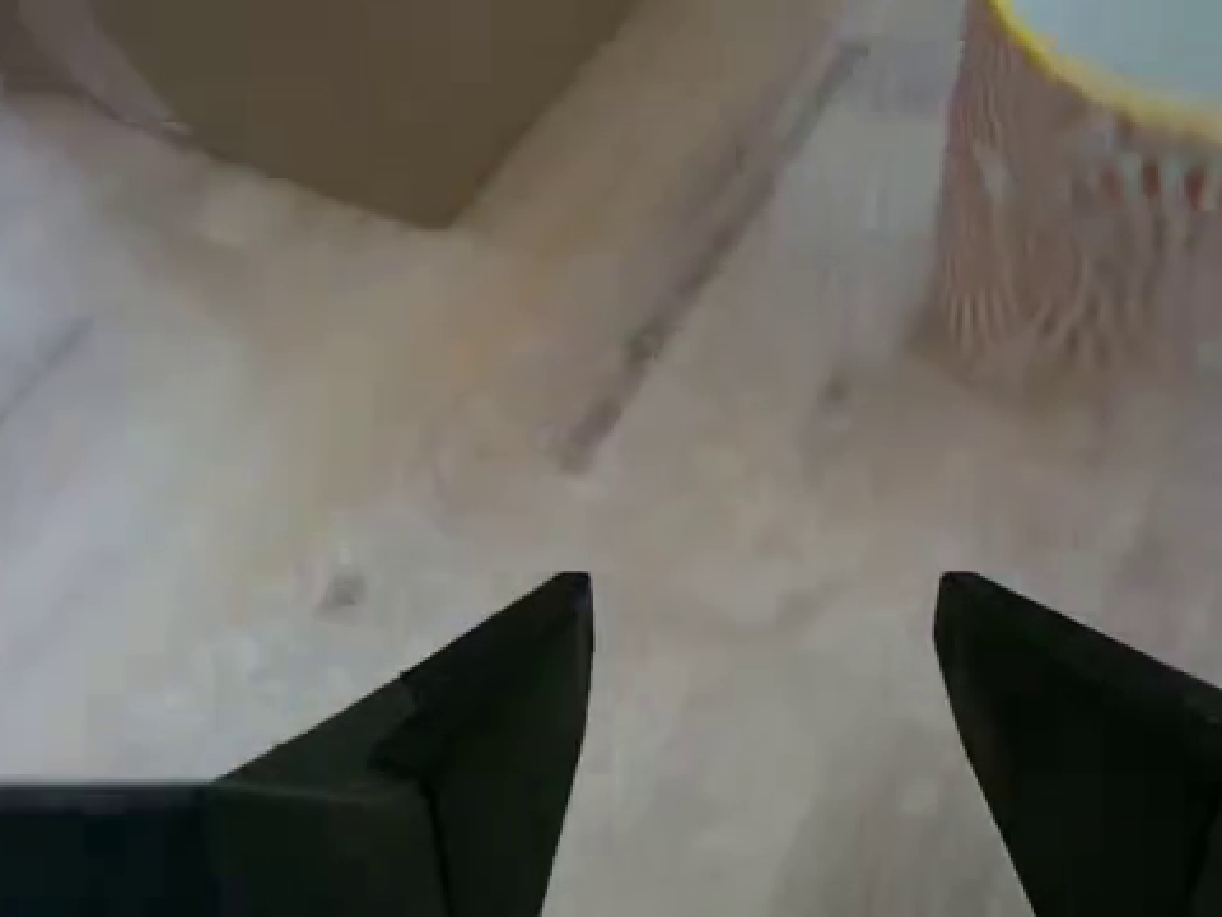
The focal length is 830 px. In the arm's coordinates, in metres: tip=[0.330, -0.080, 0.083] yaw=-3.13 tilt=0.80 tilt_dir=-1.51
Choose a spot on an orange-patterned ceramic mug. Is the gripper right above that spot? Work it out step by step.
Orange-patterned ceramic mug: pixel (1078, 212)
Spot straight below the gripper: (770, 721)
Gap right in the picture ≈ 0.062 m
Gap up in the picture ≈ 0.081 m
Picture right, in the arm's axes = (cos(yaw), sin(yaw)) = (cos(-3.13), sin(-3.13)) = (-1.000, -0.012)
Picture up, in the arm's axes = (-sin(yaw), cos(yaw)) = (0.012, -1.000)
Move = gap right × picture right + gap up × picture up = 0.062 × (-1.000, -0.012) + 0.081 × (0.012, -1.000) = (-0.061, -0.082) m
Target = tip + move = (0.330, -0.080) + (-0.061, -0.082) = (0.269, -0.162) m
Length of the move = √((-0.061)² + (-0.082)²) = 0.102 m
Lined up (within 0.02 m)? 0.102 ≥ 0.02, so no
